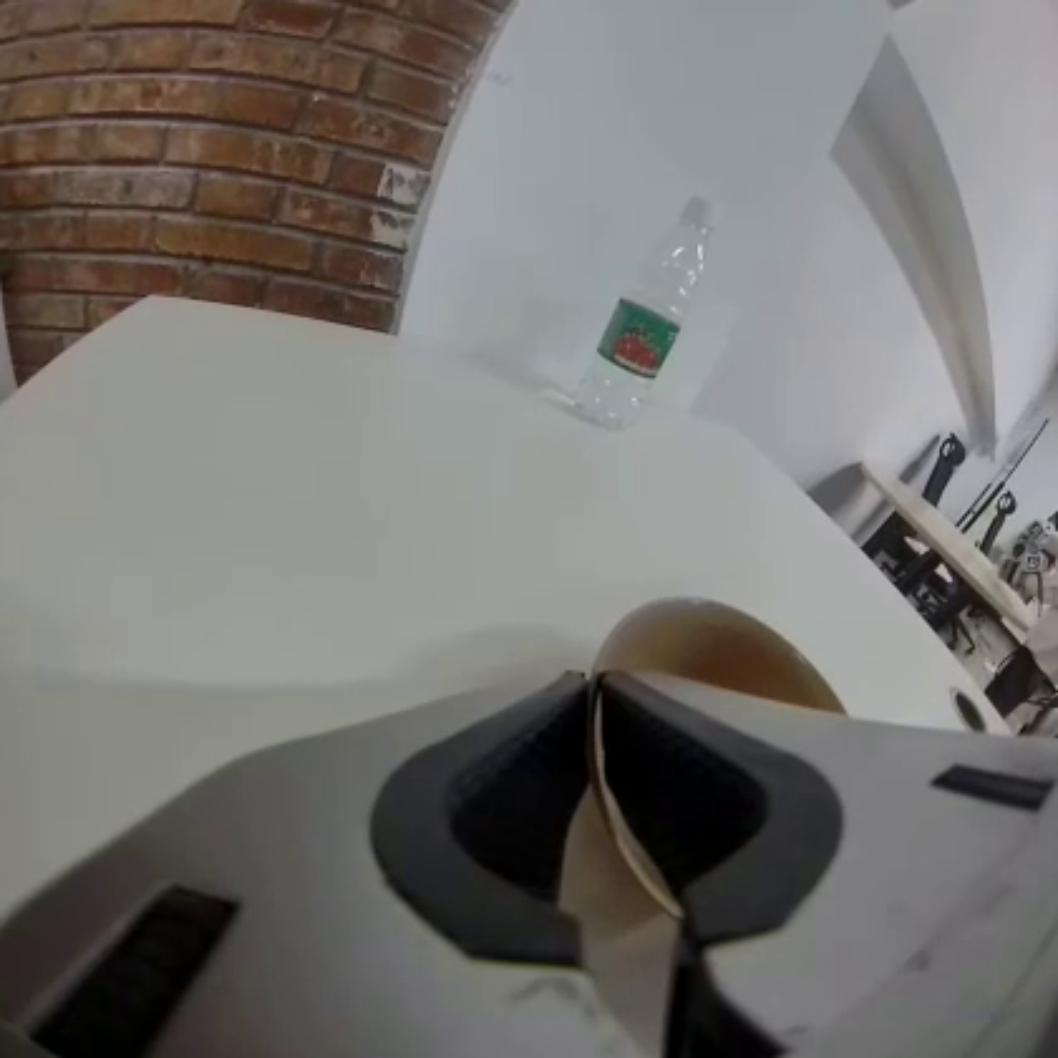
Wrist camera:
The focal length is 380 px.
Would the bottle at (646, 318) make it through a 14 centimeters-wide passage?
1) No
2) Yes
2
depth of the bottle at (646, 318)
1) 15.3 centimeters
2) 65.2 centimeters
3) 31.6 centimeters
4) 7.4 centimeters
3
